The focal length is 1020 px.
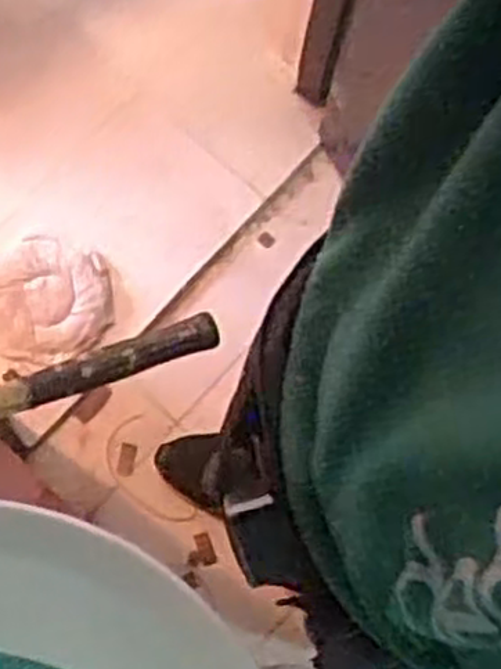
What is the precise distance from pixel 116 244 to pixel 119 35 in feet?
0.93

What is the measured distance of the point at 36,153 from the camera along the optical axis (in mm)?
1483

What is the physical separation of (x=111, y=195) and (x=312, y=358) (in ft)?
3.07

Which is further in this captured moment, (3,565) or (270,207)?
(270,207)

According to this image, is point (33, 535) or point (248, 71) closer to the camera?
point (33, 535)

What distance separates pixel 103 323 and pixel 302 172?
35.1 centimetres

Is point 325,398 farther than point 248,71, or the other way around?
point 248,71

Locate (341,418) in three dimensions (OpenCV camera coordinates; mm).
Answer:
(43, 41, 490)

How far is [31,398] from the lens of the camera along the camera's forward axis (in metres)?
0.70

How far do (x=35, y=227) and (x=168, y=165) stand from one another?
20.6 centimetres

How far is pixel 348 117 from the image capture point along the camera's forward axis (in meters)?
1.34

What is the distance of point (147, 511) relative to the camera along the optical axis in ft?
4.48

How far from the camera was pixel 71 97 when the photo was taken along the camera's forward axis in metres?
1.45

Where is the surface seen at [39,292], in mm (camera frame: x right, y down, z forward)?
(-293, -58, 1395)

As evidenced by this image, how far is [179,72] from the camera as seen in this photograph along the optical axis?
142.6cm

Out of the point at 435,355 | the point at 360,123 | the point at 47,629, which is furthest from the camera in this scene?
the point at 360,123

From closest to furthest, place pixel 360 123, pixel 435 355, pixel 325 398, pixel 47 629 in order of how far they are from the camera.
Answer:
pixel 435 355 < pixel 325 398 < pixel 47 629 < pixel 360 123

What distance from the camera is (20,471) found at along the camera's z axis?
2.327 feet

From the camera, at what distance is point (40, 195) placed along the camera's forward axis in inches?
56.25

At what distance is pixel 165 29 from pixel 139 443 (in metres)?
0.57

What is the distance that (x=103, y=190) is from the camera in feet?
4.66

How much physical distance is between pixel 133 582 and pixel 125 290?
33.12 inches

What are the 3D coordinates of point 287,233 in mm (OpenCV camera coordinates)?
(50, -141, 1446)
